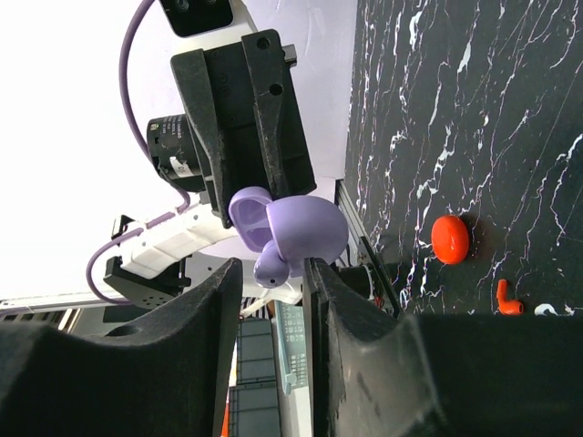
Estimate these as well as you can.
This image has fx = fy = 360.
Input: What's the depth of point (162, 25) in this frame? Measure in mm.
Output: About 638 millimetres.
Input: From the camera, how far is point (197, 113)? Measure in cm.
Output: About 20.4 centimetres.
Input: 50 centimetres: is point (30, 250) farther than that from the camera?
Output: Yes.
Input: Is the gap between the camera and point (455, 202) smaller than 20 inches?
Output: Yes.
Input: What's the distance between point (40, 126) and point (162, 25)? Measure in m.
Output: About 0.324 metres.
